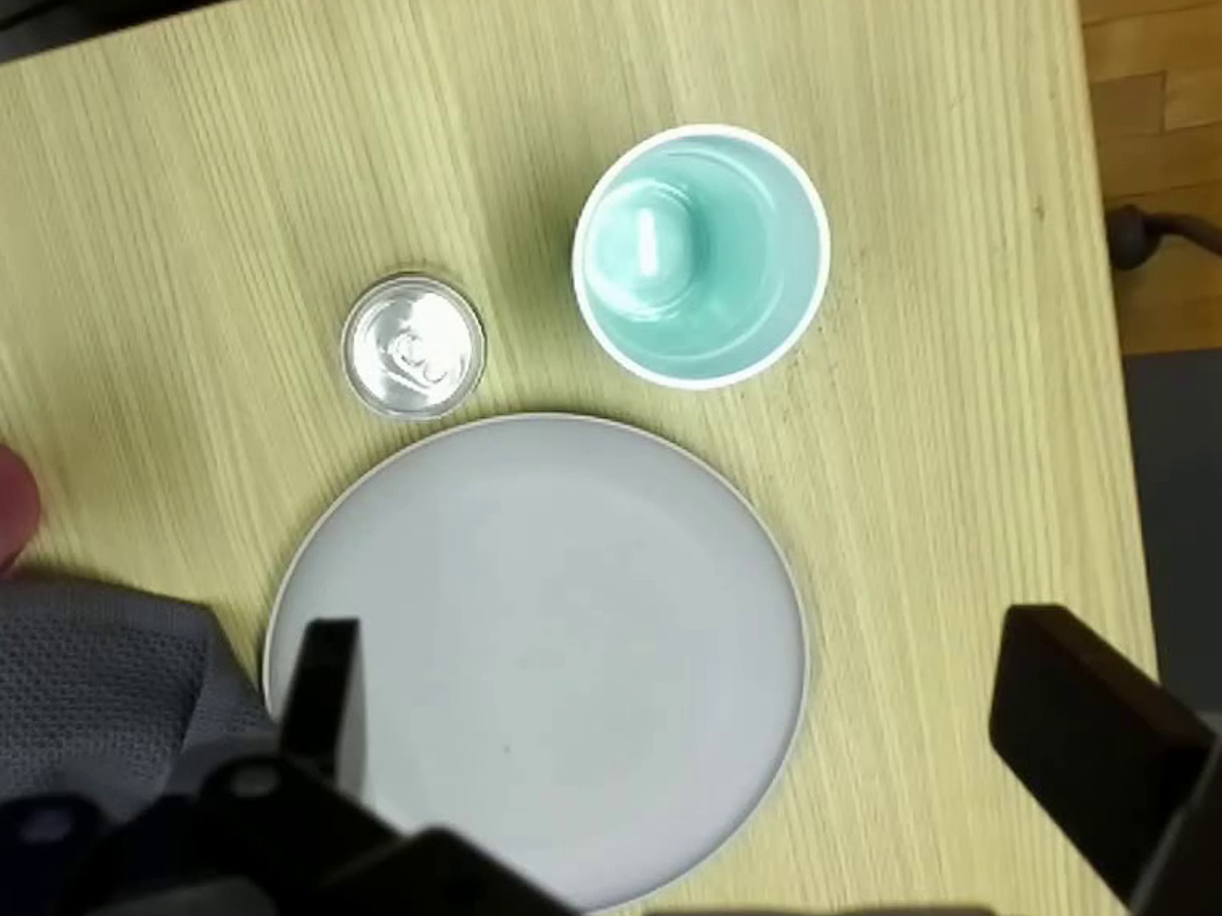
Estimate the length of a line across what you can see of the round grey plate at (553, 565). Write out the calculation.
Physical size ~ 26.3 cm
Edges: (310, 534), (787, 749)
Size in the image = sqrt((787 - 310)**2 + (749 - 534)**2) = 523 px
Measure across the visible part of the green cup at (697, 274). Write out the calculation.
Physical size ~ 9.3 cm
Edges: (679, 386), (723, 126)
Size in the image = sqrt((723 - 679)**2 + (386 - 126)**2) = 264 px
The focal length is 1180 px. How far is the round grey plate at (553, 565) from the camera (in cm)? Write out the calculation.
Distance = focal length * physical size / size in the image = 1180 * 26.3 / 523 = 59.3 cm
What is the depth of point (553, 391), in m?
0.557
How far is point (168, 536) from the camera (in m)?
0.571
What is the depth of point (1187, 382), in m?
0.824
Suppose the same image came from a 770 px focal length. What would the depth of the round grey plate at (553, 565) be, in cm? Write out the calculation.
Distance = focal length * physical size / size in the image = 770 * 26.3 / 523 = 38.7 cm
